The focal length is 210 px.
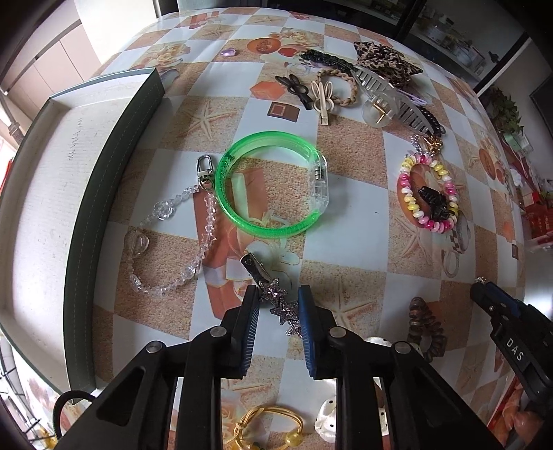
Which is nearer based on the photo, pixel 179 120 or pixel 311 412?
pixel 311 412

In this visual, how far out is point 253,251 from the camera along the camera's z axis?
0.135 metres

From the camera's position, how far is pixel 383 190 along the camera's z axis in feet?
0.507

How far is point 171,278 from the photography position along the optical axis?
12.6 centimetres

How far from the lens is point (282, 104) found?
0.163 m

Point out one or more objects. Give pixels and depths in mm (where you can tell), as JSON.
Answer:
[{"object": "green bangle", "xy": [273, 183]}, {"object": "star hair clip", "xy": [277, 298], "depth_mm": 124}, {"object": "open tray", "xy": [63, 202]}, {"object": "clear bead chain", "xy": [180, 242]}, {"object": "worktop", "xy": [356, 194], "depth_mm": 151}]

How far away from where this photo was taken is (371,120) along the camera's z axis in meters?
0.163

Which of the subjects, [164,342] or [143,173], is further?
[143,173]

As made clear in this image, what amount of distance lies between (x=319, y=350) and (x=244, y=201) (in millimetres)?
104

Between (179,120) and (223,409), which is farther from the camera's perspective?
(179,120)

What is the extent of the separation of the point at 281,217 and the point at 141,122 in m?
0.149

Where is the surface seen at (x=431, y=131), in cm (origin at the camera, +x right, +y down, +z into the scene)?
(15.7, -10.8, 15.8)

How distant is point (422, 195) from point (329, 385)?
0.546ft

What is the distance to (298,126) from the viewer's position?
0.521 ft

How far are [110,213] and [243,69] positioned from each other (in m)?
0.189

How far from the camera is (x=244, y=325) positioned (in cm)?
8.0

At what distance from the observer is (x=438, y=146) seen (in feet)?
0.557

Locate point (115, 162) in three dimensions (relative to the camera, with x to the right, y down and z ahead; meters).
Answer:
(-0.126, -0.057, 0.121)
